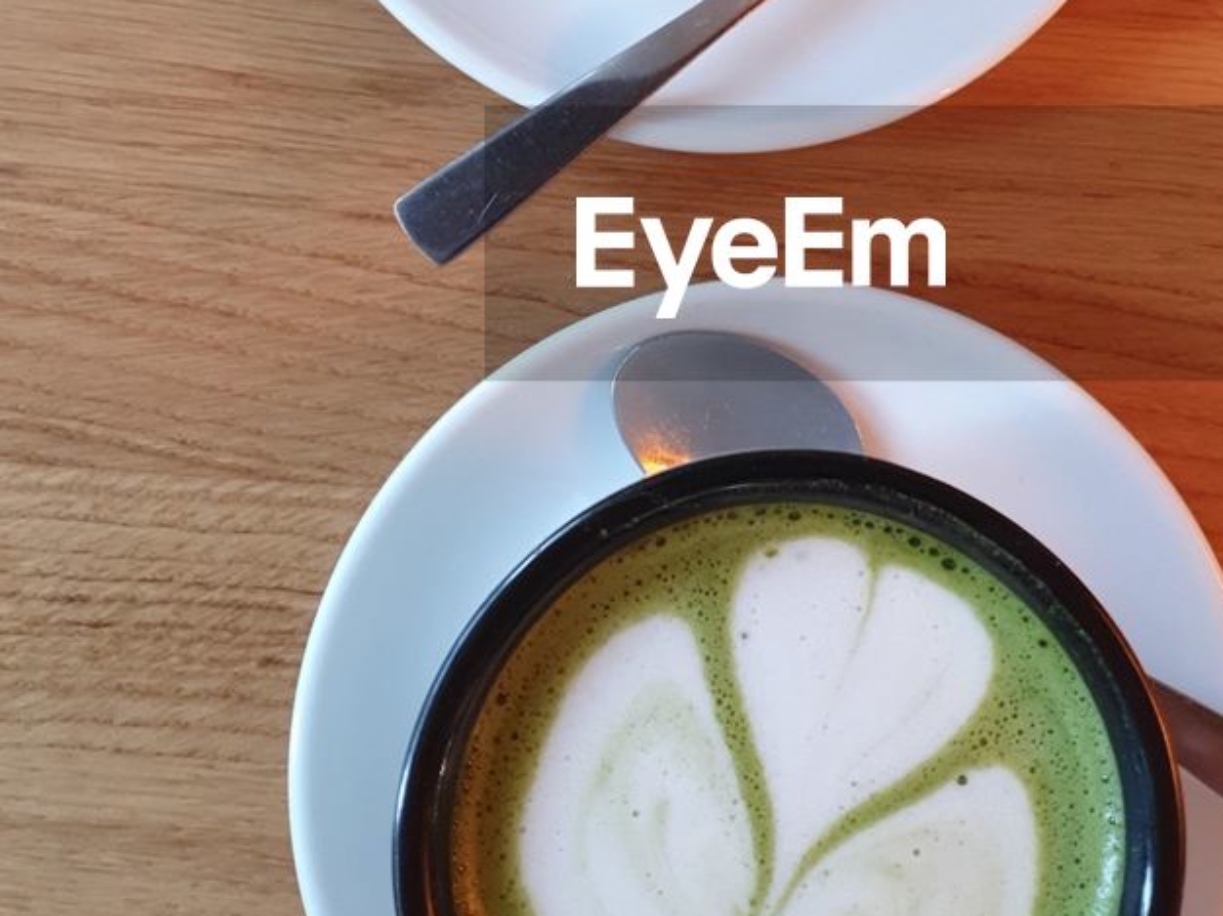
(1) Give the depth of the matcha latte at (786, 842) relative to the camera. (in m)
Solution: Looks like 0.467 meters.
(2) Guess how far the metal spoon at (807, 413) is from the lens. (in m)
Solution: Depth: 0.485 meters.
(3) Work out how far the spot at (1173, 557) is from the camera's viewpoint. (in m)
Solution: Roughly 0.483 meters from the viewpoint.
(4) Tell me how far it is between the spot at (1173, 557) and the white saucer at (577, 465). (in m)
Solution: It's about 0.092 meters.
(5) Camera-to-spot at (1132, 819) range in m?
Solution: The camera is 0.459 meters from the spot at (1132, 819).
